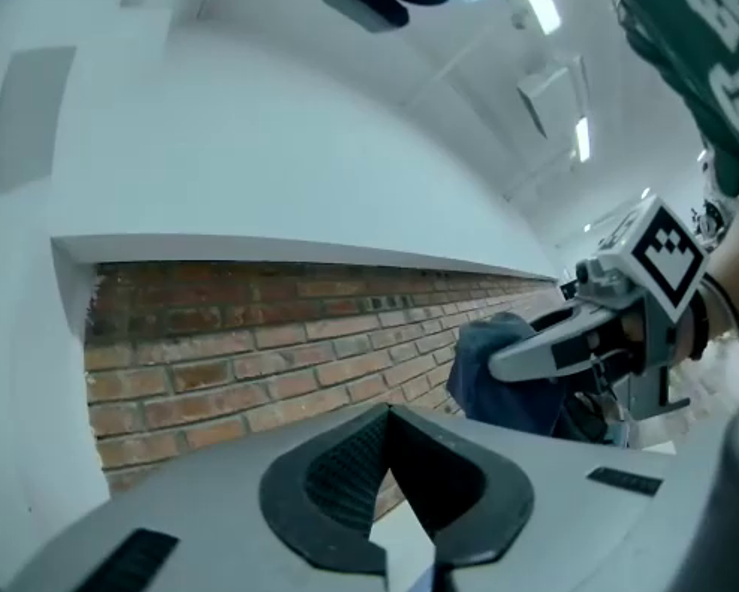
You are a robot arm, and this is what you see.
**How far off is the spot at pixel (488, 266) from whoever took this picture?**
1179 mm.

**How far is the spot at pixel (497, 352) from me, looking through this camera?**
162 mm.

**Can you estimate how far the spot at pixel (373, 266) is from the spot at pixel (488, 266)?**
765 mm.

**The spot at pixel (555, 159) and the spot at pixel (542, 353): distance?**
4222 mm.

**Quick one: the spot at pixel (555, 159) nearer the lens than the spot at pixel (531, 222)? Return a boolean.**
True

